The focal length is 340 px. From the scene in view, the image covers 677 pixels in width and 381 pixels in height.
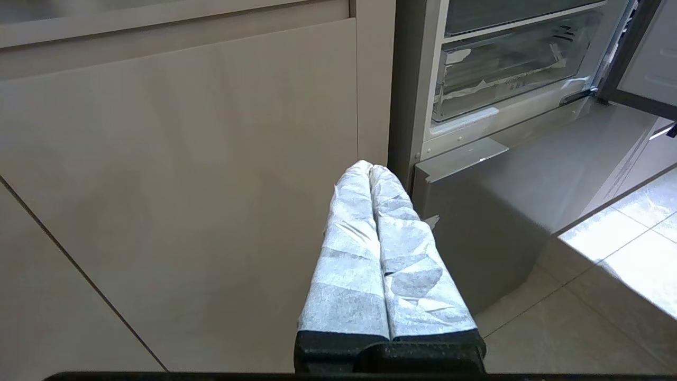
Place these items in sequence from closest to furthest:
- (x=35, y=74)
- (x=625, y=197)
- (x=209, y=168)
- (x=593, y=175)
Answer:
(x=35, y=74)
(x=209, y=168)
(x=593, y=175)
(x=625, y=197)

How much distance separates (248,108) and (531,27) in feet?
1.78

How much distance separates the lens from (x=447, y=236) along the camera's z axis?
0.75 meters

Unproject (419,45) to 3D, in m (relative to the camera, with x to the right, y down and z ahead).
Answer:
(0.123, -0.229, 0.520)

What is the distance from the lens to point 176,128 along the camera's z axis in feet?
1.41

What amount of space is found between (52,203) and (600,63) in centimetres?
105.1

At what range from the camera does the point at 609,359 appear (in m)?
1.08

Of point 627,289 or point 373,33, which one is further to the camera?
point 627,289

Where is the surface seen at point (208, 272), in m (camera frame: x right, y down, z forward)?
(-0.224, 0.132, 0.595)

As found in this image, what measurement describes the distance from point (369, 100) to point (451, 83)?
16.7 cm

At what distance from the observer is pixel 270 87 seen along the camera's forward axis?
459 millimetres

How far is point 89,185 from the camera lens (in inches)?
16.49

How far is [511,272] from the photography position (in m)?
1.10

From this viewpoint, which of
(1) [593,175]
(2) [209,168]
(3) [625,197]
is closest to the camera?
(2) [209,168]

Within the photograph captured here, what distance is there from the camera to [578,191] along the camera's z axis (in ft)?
3.45

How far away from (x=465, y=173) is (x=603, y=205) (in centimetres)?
124.8

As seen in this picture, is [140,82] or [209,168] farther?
[209,168]

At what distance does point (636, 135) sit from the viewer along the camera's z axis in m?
1.00

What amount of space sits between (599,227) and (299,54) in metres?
1.53

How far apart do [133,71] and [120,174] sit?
13.1cm

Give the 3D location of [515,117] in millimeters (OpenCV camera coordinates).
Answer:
(375, -166, 721)

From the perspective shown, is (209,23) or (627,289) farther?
(627,289)

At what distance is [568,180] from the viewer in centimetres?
90.5
